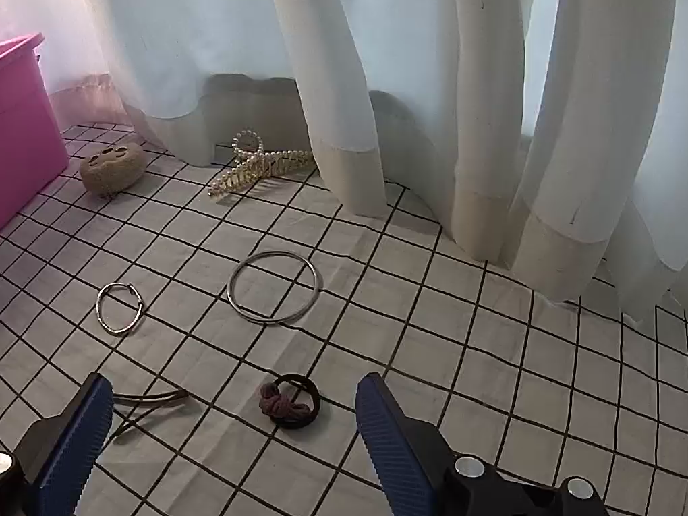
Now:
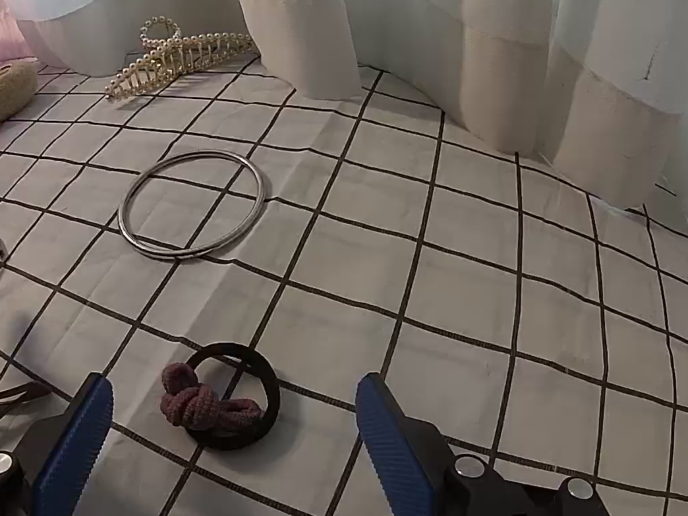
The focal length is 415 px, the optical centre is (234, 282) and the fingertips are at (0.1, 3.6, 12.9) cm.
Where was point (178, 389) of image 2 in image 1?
[269, 396]
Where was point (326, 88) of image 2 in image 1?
[363, 208]
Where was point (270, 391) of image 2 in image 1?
[315, 401]
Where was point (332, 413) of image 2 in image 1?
[347, 415]
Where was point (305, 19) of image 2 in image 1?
[352, 165]
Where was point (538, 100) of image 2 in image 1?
[502, 229]
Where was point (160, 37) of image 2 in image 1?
[248, 149]
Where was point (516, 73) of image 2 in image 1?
[485, 215]
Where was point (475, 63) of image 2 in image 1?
[460, 205]
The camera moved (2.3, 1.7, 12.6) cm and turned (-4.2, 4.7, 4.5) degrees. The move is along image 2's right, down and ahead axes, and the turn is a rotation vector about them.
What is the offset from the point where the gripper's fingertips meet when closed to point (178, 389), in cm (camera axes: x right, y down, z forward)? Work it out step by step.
Same point in image 1: (269, 396)
Lens distortion: small
With the camera's turn undone = (269, 396) rotated by (4.2, -4.7, -4.5) degrees = (242, 362)
Shift in x = 242 - 178 = 64 px
Pixels from centre = 242 - 234 = 8 px
Depth = (focal length * move right - pixels from centre * move ahead) / shift = (415 * 2.3 - 8 * 12.6) / 64 = (954.5 - 100.8) / 64 = 853.7 / 64 = 13.3 cm
Right of the camera = (x - centre x) * depth / focal length = (178 - 234) * 13.3 / 415 = -1.8 cm
Down from the camera = (y - centre y) * depth / focal length = (389 - 282) * 13.3 / 415 = 3.4 cm
From the fingertips = (right, down, depth) - fingertips = (-1.8, 3.4, 13.3) - (0.1, 3.6, 12.9) = (-1.9, -0.2, 0.4) cm
Between the fingers? yes
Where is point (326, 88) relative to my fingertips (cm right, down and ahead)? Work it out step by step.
Same point in image 1: (363, 208)
Lens distortion: too large to triangulate
Depth: about 21.7 cm
Right of the camera: about 5.3 cm
Down from the camera: about -11.2 cm
From the fingertips = (right, down, depth) - fingertips = (5.3, -11.2, 21.7) - (0.1, 3.6, 12.9) = (5.2, -14.8, 8.8) cm
Between the fingers? no
